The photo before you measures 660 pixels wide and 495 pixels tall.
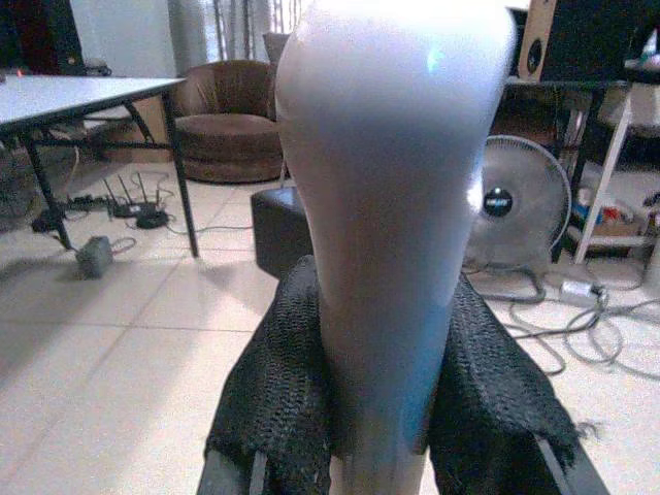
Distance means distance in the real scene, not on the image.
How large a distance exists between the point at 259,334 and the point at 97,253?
5.134 feet

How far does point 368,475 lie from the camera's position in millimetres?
78

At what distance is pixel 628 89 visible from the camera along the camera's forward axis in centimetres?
123.9

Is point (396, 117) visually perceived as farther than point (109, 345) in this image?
No

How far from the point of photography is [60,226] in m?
1.548

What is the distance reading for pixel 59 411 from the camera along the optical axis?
954 mm

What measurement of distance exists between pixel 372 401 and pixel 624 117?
1558 millimetres

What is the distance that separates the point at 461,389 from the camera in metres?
0.062

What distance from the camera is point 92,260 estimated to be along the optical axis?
4.622ft

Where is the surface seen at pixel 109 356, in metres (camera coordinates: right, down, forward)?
(-0.593, 0.282, 1.106)

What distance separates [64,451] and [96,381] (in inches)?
7.35

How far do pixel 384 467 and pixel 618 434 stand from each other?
1088mm

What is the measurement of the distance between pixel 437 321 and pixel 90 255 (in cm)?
158.4

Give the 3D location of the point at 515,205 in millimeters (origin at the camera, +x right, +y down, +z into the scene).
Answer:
(547, -133, 1260)

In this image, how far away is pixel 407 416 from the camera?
0.065 meters

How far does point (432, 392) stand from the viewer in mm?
65

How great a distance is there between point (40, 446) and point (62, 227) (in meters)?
0.925

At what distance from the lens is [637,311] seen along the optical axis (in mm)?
1254

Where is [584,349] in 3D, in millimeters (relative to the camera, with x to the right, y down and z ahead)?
(674, 267, 1122)
